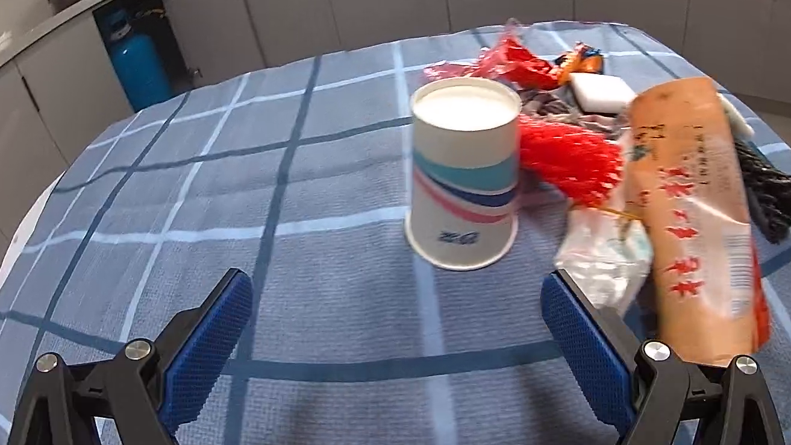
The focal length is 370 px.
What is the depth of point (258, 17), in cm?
137.5
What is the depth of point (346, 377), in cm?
16.1
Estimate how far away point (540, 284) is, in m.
0.183
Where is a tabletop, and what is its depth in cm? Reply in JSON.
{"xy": [299, 234], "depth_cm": 24.4}
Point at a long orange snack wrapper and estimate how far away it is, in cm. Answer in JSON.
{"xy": [696, 222], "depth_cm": 13.6}
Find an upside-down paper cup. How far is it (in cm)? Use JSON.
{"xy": [464, 173], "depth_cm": 16.7}
